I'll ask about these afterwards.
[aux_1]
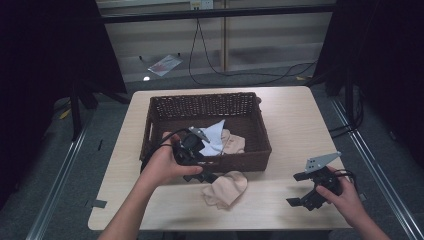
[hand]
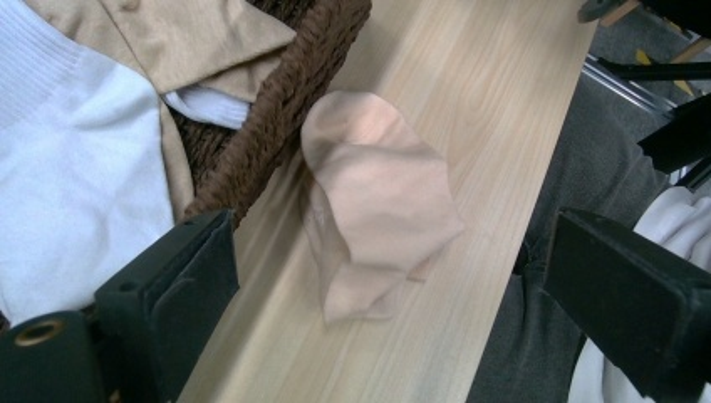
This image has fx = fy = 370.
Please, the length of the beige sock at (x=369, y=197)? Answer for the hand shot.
131 millimetres
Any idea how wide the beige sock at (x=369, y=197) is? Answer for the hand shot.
88 millimetres
